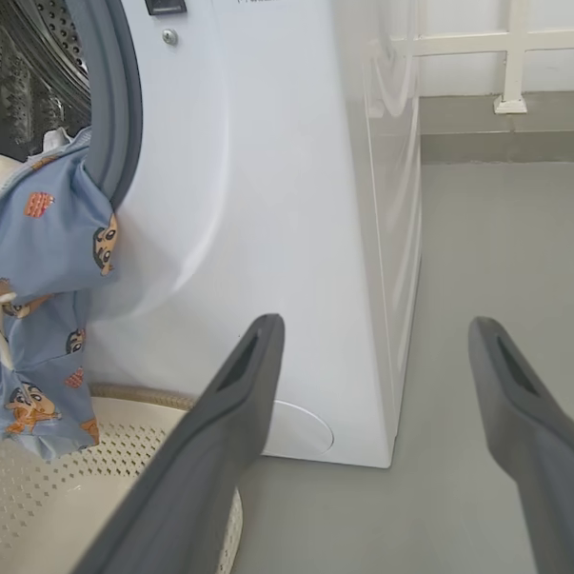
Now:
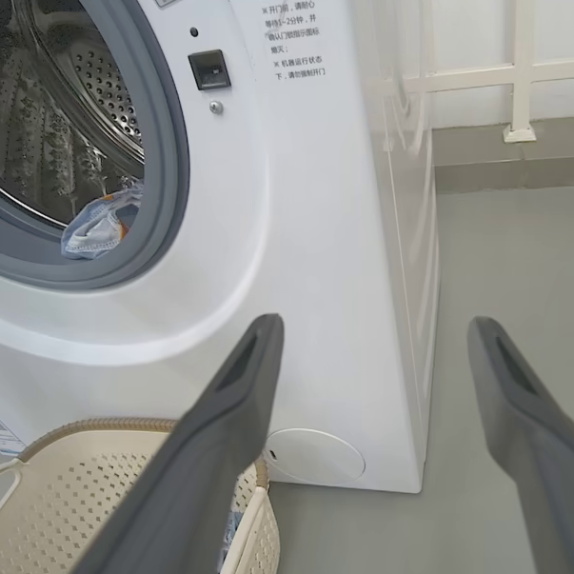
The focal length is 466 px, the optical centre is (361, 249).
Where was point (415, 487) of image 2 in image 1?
[385, 462]
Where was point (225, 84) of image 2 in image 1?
[179, 9]
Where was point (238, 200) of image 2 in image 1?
[196, 148]
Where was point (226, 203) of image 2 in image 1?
[183, 151]
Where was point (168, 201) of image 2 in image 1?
[118, 146]
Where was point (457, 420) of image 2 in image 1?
[430, 395]
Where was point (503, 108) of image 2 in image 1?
[494, 78]
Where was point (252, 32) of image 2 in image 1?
out of view
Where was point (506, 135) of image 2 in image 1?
[497, 106]
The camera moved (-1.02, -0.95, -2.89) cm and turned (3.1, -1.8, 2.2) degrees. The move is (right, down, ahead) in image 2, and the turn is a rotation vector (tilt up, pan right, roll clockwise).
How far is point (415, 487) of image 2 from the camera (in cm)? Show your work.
Same point in image 1: (385, 462)
Lens distortion: small
Without the rotation = (385, 462) rotated by (-3.1, 1.8, -2.2) degrees = (409, 492)
Shift in x = 409 - 415 = -6 px, too small to triangulate
Depth by eye ≈ 48.9 cm
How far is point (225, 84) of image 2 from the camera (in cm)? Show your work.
Same point in image 1: (179, 9)
Lens distortion: small
Without the rotation = (179, 9) rotated by (-3.1, 1.8, -2.2) degrees = (192, 49)
Shift in y = 49 - 84 = -35 px
Pixels from centre = 49 - 249 = -200 px
Depth = (focal length × move down - pixels from centre × move ahead) / shift = (466 × (-0.95) - (-200) × (-2.89)) / (-35) = (-442.7 - 578) / (-35) = -1020.7 / (-35) = 29.2 cm
